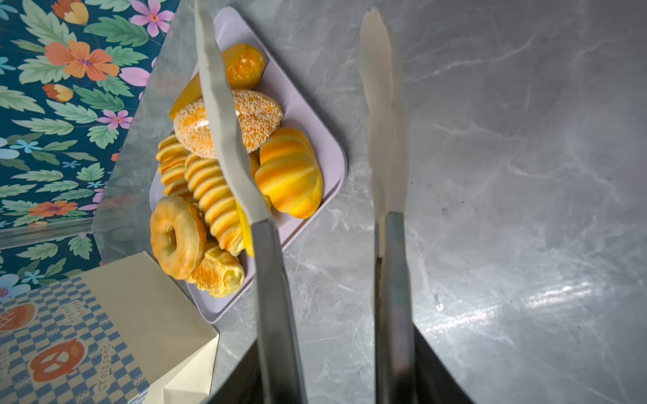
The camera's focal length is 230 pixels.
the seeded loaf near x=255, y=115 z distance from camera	9.1 inches
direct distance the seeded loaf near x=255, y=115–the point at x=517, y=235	9.8 inches
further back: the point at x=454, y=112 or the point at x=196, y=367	The point at x=196, y=367
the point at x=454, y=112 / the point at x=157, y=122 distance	19.6 inches
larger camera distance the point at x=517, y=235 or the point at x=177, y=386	The point at x=177, y=386
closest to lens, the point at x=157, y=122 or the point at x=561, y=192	The point at x=561, y=192
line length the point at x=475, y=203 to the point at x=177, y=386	20.0 inches
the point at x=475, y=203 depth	7.1 inches
